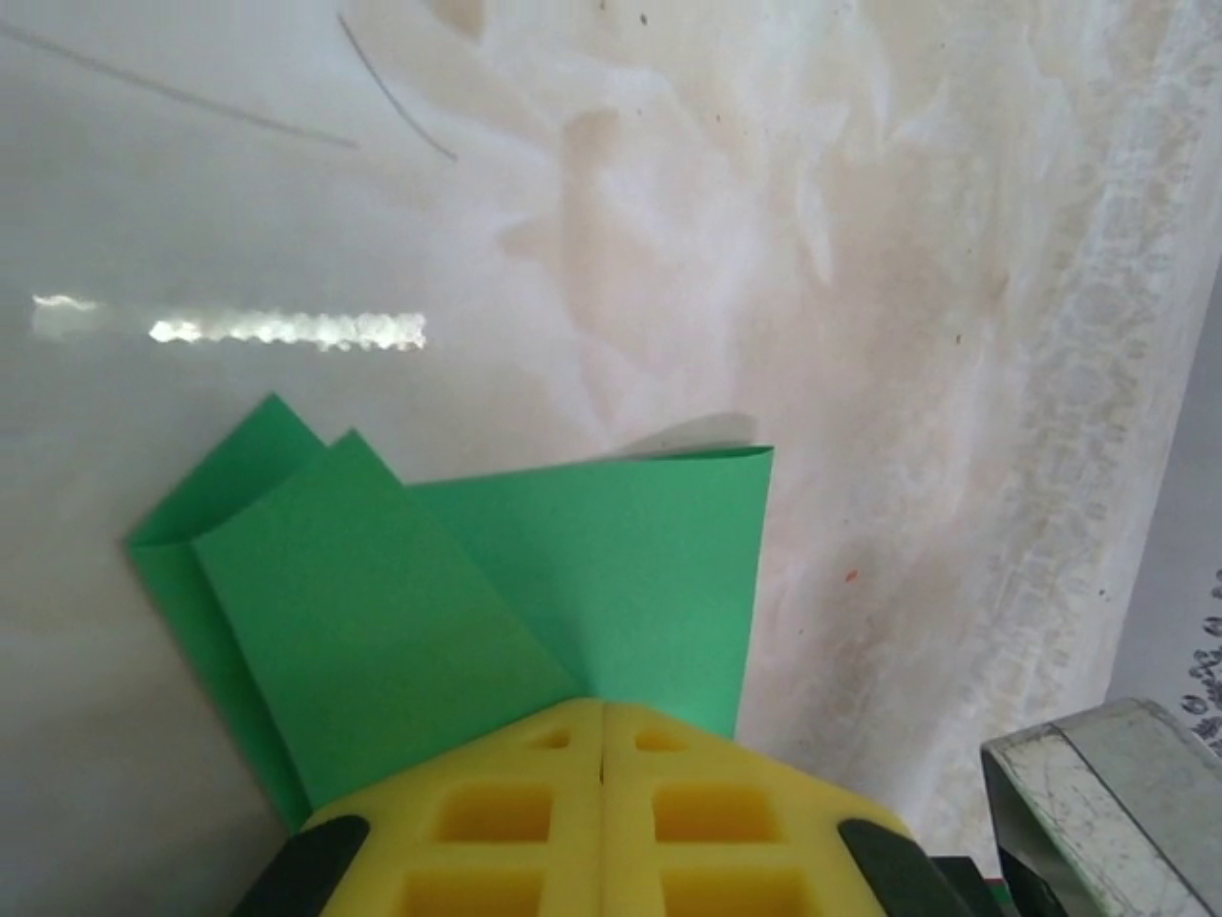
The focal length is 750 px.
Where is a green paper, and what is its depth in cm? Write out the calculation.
Location: (388, 658)
Endpoints: (248, 662), (470, 560)
Span in pixels = √((470 − 248)² + (662 − 560)²) = 244 px
Actual span ≈ 2.1 cm
Depth = focal length × actual span / span in pixels = 750 × 2.1 / 244 = 6.5 cm
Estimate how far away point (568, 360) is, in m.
0.080
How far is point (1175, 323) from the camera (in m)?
0.366
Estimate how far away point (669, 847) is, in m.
0.060
